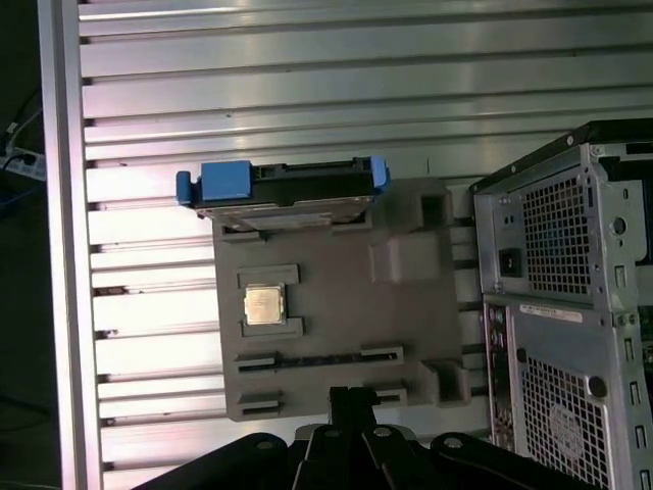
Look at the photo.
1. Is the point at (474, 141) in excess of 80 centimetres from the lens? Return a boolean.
False
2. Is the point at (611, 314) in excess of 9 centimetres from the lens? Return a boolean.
True
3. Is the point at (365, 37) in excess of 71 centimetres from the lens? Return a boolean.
False
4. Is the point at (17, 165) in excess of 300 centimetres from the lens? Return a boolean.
False
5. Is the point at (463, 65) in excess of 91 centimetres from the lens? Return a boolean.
False
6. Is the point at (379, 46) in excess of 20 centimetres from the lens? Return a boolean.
True
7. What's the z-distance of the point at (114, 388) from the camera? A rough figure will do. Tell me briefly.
The scene depth at the point at (114, 388) is 37 centimetres.
